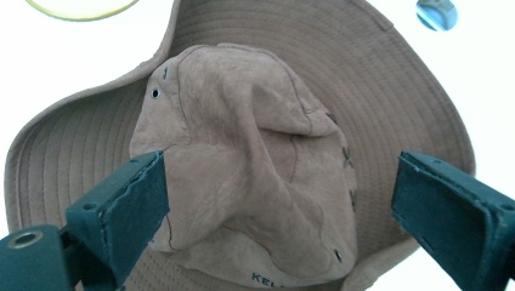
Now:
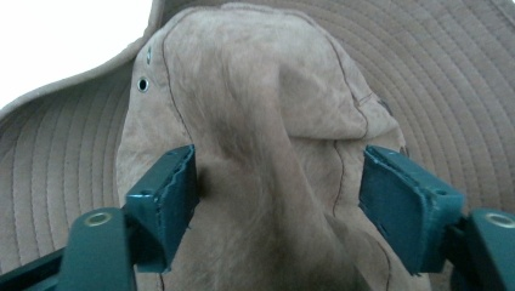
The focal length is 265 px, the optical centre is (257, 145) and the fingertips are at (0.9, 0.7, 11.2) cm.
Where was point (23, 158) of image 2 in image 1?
[53, 146]
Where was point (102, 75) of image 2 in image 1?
[122, 85]
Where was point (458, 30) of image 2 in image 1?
[382, 66]
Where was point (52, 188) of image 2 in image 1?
[73, 171]
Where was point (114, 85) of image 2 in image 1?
[126, 93]
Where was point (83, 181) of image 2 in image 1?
[98, 167]
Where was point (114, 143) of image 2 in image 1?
[124, 138]
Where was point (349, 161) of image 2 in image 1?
[300, 151]
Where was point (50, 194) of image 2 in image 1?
[71, 176]
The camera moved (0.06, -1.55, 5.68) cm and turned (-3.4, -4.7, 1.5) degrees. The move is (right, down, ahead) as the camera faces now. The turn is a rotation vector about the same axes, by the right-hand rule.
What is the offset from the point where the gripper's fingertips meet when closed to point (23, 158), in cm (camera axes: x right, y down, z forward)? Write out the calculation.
Match in image 1: (53, 146)
Lens distortion: small
Without the rotation = (53, 146) rotated by (3.4, 4.7, -1.5) degrees = (85, 135)
Parallax in x = 85 − 23 = 62 px
Pixels from centre = 85 − 257 = -172 px
Depth = (focal length × move right − pixels from centre × move ahead) / parallax = (265 × 0.06 − (-172) × 5.68) / 62 = (15.9 − (-976.96)) / 62 = 992.86 / 62 = 16.0 cm
Right of the camera = (x − centre x) × depth / focal length = (23 − 257) × 16.0 / 265 = -14.1 cm
Down from the camera = (y − centre y) × depth / focal length = (158 − 145) × 16.0 / 265 = 0.8 cm
Offset = (right, down, depth) − fingertips = (-14.1, 0.8, 16.0) − (0.9, 0.7, 11.2) = (-15.0, 0.1, 4.8) cm
Would the fingertips close on that exact spot? no
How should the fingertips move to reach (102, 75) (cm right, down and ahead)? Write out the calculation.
Match in image 1: (122, 85)
Lens distortion: small
Without the rotation = (122, 85) rotated by (3.4, 4.7, -1.5) degrees = (145, 74)
Parallax in x = 145 − 102 = 43 px
Pixels from centre = 145 − 257 = -112 px
Depth = (focal length × move right − pixels from centre × move ahead) / parallax = (265 × 0.06 − (-112) × 5.68) / 43 = (15.9 − (-636.16)) / 43 = 652.06 / 43 = 15.2 cm
Right of the camera = (x − centre x) × depth / focal length = (102 − 257) × 15.2 / 265 = -8.9 cm
Down from the camera = (y − centre y) × depth / focal length = (75 − 145) × 15.2 / 265 = -4.0 cm
Offset = (right, down, depth) − fingertips = (-8.9, -4.0, 15.2) − (0.9, 0.7, 11.2) = (-9.8, -4.7, 4.0) cm
Would the fingertips close on that exact spot? no
